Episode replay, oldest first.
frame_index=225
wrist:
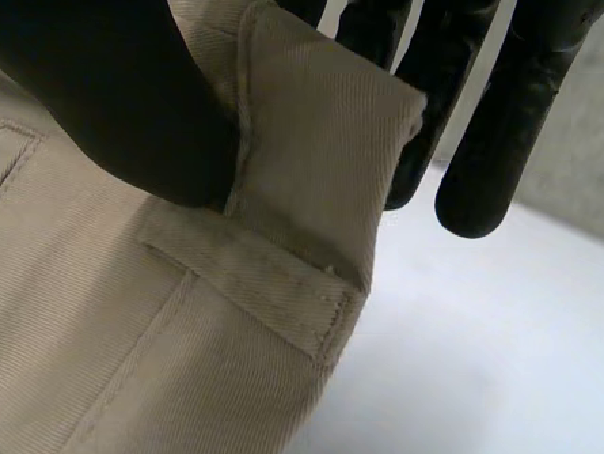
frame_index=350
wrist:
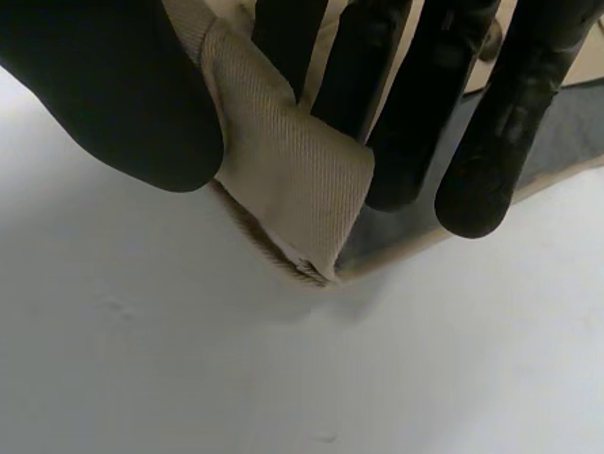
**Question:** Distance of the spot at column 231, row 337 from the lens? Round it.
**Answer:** around 16 cm

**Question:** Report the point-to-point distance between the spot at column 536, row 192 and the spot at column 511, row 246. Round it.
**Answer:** around 3 cm

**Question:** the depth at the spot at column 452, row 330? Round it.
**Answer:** around 18 cm

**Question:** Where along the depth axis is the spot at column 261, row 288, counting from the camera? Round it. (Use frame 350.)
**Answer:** around 16 cm

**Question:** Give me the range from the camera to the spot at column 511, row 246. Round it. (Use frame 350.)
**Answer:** around 20 cm

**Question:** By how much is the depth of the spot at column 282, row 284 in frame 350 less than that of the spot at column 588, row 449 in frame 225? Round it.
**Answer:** 22 cm

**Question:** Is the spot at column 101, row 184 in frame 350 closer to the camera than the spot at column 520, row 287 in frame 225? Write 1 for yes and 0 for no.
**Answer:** 1

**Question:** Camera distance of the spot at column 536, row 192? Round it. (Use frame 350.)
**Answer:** around 20 cm

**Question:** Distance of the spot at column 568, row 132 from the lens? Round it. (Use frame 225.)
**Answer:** around 56 cm

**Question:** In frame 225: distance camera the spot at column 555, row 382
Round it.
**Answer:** around 42 cm

